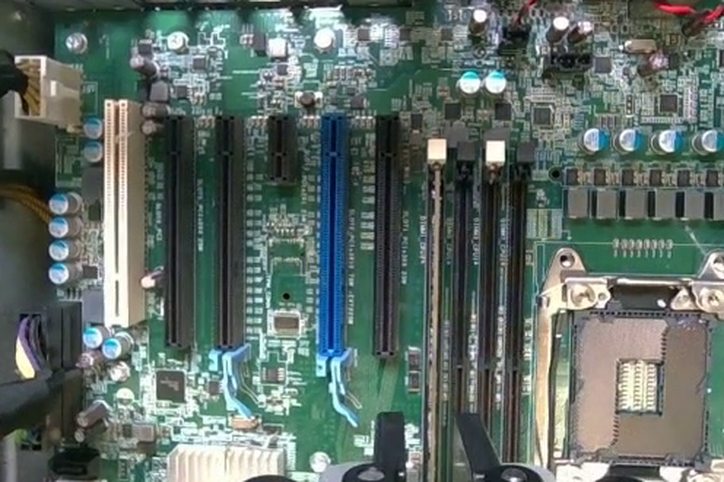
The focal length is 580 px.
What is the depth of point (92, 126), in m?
0.222
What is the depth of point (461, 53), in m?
0.219
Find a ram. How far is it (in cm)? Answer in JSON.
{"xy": [432, 342], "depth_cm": 22.1}
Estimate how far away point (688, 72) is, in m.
0.212
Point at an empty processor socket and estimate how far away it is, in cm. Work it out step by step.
Pixel: (637, 376)
Endpoints: (635, 459), (641, 316)
Size in the image = √((641 - 635)² + (459 - 316)²) = 143 px
True size ≈ 5.5 cm
Depth = focal length × true size / size in the image = 580 × 5.5 / 143 = 22.3 cm
